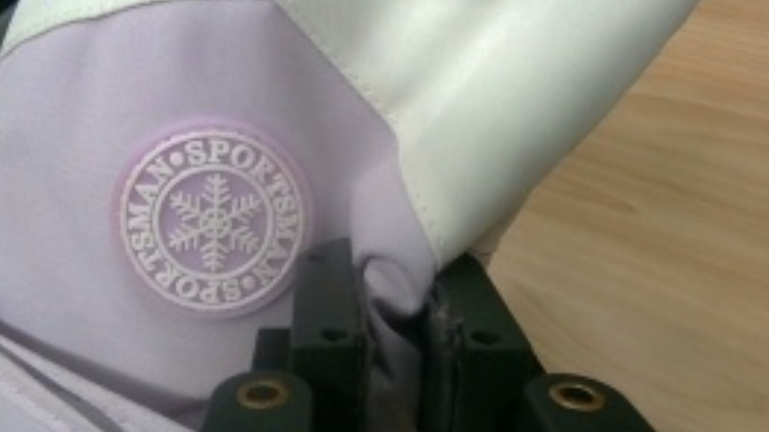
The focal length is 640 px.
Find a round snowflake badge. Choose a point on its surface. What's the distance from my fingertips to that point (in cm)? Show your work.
Where the fingertips would meet: at (369, 304), depth ≈ 11.2 cm
Round snowflake badge: at (212, 201), depth ≈ 9.2 cm
Forward = object depth - fingertip depth = 9.2 - 11.2 = -2.0 cm
Right of the fingertips ≈ -2.4 cm
Down from the fingertips ≈ -1.6 cm
Straight-line distance = √(forward² + right² + down²) = √((-2.0)² + (-2.4)² + (-1.6)²) = 3.5 cm
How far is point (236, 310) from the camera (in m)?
0.096
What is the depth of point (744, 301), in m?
0.246
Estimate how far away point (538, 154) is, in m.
0.090
